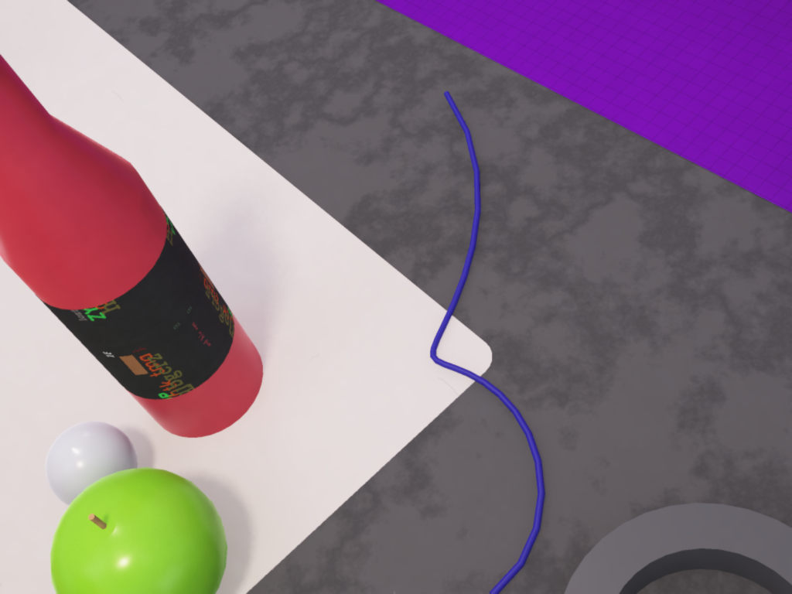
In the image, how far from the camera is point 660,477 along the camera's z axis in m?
0.41

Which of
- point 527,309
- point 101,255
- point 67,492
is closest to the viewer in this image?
point 101,255

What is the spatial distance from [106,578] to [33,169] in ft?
0.51

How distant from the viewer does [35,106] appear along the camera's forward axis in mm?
334

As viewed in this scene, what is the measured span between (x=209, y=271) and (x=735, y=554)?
298 mm

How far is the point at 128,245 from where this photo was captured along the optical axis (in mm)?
368

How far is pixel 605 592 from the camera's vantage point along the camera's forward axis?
14.45 inches

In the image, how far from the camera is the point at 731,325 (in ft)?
1.45

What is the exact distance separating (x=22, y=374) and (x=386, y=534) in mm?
221

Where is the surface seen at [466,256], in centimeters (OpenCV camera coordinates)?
(3.5, -2.0, 49.2)

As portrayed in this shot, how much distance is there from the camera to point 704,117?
163.1 cm

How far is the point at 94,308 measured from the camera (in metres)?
0.38

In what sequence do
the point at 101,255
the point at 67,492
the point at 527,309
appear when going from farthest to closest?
the point at 527,309
the point at 67,492
the point at 101,255

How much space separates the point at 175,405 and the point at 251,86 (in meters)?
0.24

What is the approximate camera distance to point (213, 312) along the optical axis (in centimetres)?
42.9

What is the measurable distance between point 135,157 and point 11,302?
0.366 feet

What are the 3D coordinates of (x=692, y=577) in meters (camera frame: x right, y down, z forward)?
(0.116, 0.110, 0.386)

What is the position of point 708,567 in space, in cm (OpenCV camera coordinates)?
(12.1, 10.5, 38.5)

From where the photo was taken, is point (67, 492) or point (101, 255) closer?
point (101, 255)

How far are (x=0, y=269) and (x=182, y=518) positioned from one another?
247 mm

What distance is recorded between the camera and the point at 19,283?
554mm
